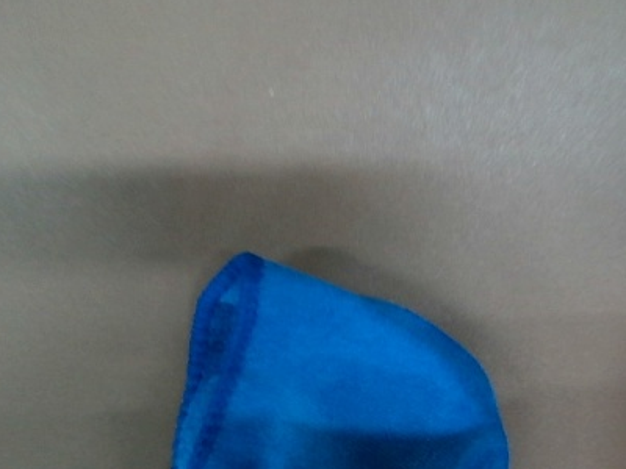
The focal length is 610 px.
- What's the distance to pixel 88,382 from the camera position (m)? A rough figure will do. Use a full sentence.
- Along the camera's viewing axis, pixel 88,382 is 0.21 m out.
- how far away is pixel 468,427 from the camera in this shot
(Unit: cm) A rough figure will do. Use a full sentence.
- The camera is separated from pixel 468,427 by 17 cm.
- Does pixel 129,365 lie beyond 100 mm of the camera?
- yes
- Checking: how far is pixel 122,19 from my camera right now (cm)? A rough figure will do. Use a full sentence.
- Pixel 122,19 has a depth from the camera of 20 cm.
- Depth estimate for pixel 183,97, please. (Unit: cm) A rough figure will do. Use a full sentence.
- Pixel 183,97 appears at a camera distance of 20 cm.
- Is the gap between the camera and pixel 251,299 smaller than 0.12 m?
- no
